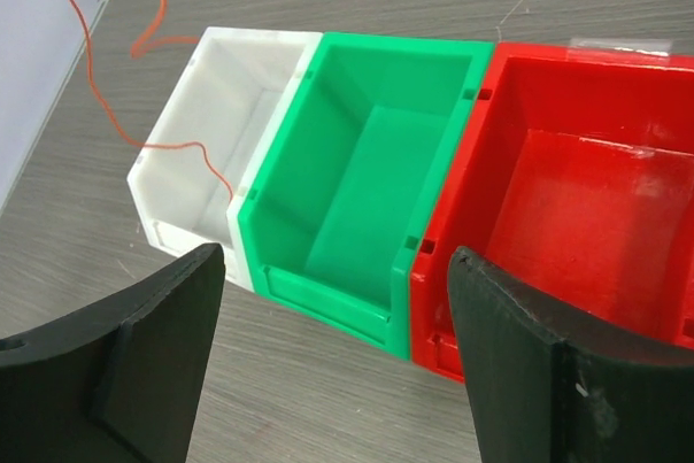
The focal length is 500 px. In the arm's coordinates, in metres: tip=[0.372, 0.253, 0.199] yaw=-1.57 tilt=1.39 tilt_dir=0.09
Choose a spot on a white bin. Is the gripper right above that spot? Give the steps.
White bin: at (224, 110)
Spot straight below the gripper: (471, 358)
Gap right in the picture ≈ -0.175 m
Gap up in the picture ≈ 0.212 m
Picture right, in the arm's axes = (cos(yaw), sin(yaw)) = (cos(-1.57), sin(-1.57)) = (0.001, -1.000)
Picture up, in the arm's axes = (-sin(yaw), cos(yaw)) = (1.000, 0.001)
Move = gap right × picture right + gap up × picture up = -0.175 × (0.001, -1.000) + 0.212 × (1.000, 0.001) = (0.212, 0.175) m
Goal = tip + move = (0.372, 0.253) + (0.212, 0.175) = (0.584, 0.428) m
Length of the move = √(0.212² + 0.175²) = 0.275 m
Lined up (within 0.02 m)? 0.275 ≥ 0.02, so no
